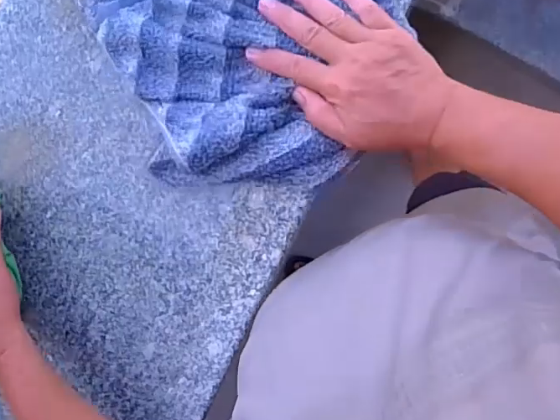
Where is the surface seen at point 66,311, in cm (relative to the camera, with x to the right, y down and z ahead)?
(-22.7, 10.8, 50.5)

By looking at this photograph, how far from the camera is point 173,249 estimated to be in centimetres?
48.3

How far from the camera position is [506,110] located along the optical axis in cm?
37.3

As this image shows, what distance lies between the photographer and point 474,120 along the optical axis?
1.261 ft

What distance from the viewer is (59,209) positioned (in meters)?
0.493

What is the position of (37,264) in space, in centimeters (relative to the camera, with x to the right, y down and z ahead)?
(-25.8, 6.0, 50.3)

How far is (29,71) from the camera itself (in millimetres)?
484

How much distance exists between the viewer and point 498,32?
1.092 m

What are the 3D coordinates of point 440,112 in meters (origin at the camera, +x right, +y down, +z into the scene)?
(0.128, -0.078, 0.393)

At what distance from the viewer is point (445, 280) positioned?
0.989 ft

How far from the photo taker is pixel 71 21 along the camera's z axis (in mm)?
472

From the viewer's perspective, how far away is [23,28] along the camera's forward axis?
481 mm
